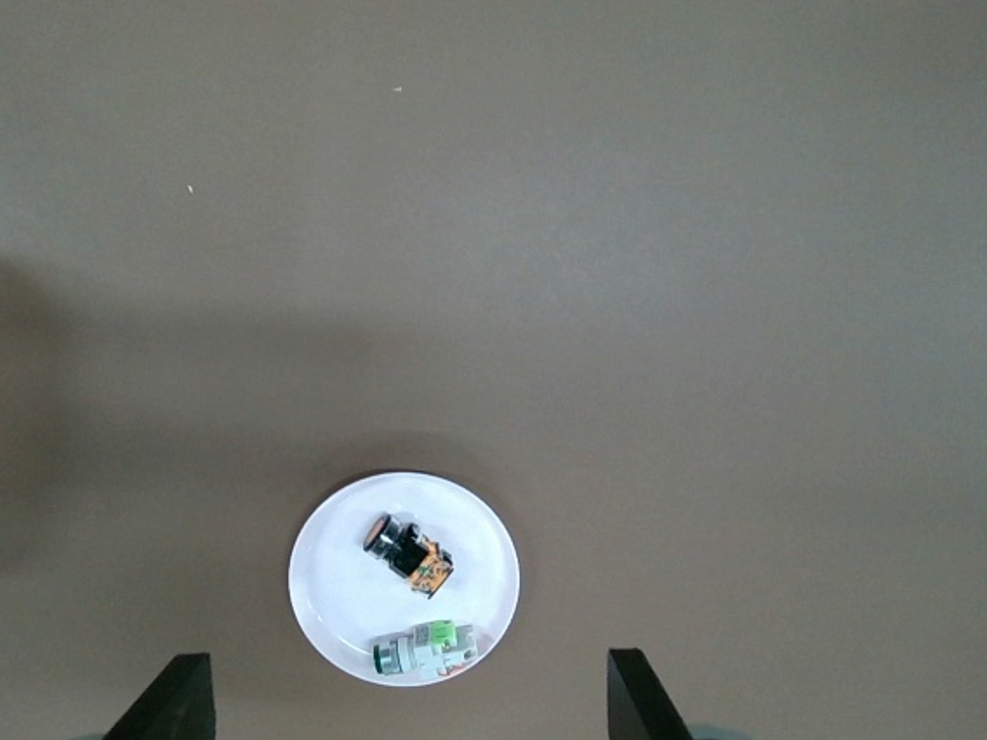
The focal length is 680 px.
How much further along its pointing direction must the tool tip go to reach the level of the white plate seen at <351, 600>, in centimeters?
Roughly 38.0 cm
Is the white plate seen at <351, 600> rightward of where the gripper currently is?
No
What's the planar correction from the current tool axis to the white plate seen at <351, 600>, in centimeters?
7.0 cm to the left and 13.4 cm down
